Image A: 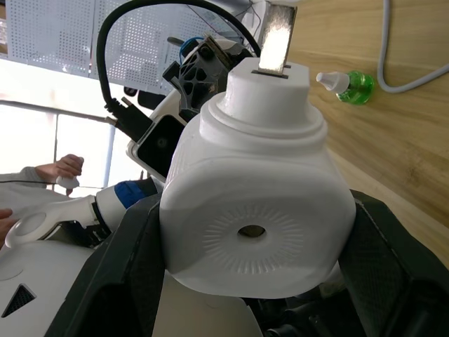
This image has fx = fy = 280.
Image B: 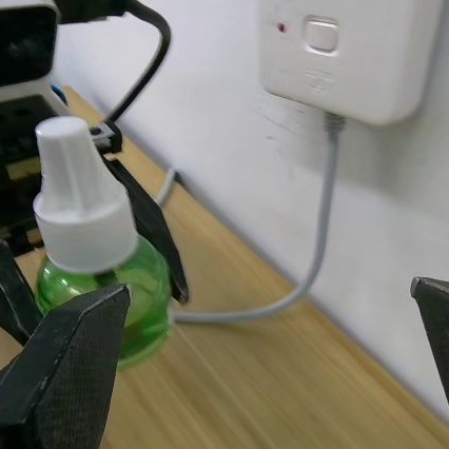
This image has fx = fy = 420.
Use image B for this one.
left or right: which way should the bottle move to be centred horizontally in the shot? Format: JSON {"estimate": "right"}
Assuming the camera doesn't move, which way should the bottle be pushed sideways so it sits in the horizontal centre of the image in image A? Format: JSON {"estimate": "left"}
